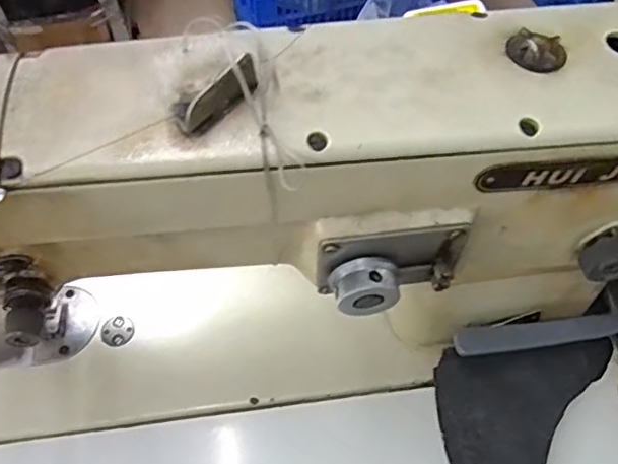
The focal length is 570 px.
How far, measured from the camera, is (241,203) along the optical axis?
0.892 ft

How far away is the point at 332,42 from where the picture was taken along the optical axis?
28.1 cm

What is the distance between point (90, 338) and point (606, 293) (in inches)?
15.07

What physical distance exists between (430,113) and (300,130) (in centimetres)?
6.0

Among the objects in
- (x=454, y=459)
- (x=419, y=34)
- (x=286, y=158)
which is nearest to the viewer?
(x=286, y=158)

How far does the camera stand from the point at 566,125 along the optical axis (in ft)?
0.852

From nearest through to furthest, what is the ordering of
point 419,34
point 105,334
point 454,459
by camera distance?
point 419,34 < point 454,459 < point 105,334

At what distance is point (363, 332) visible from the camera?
17.63 inches

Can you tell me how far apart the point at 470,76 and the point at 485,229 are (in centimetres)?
8.9

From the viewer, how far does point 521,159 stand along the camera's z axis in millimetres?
266

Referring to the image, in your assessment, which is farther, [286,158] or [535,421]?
[535,421]

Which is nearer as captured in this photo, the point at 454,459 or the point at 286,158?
the point at 286,158

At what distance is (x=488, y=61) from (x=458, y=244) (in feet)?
0.318

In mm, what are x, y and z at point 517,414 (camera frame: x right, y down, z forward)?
(142, 124, 392)

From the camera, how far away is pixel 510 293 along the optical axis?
1.303 ft

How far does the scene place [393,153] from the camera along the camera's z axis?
25.7cm

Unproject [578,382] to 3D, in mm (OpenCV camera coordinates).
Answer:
(193, 107, 411)

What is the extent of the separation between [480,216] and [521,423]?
171 millimetres

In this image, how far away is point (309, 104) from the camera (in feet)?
0.851

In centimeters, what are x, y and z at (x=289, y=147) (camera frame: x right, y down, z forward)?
(-0.8, -3.7, 25.1)

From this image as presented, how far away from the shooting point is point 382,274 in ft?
0.990

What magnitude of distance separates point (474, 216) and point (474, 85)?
0.070m

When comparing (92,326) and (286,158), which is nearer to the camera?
(286,158)
